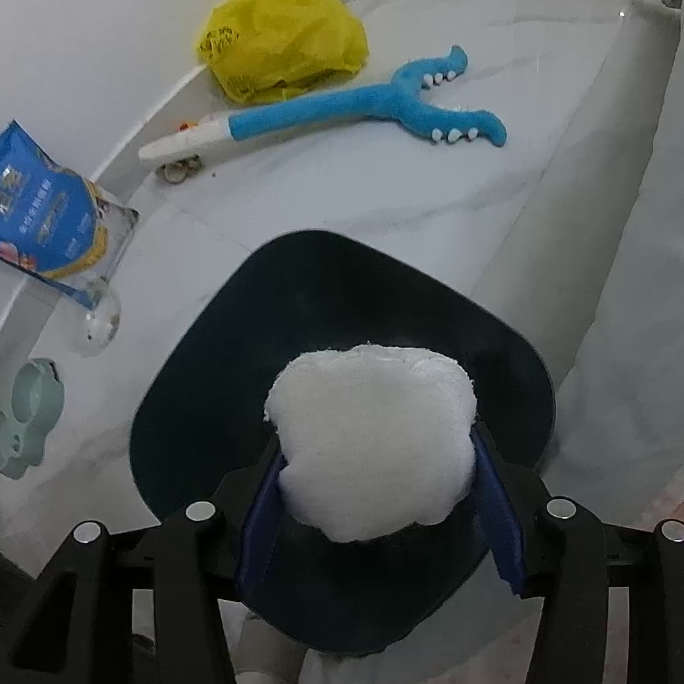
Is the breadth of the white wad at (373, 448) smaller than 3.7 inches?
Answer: yes
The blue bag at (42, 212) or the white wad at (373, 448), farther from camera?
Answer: blue bag
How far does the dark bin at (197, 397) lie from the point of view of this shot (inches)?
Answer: 10.6
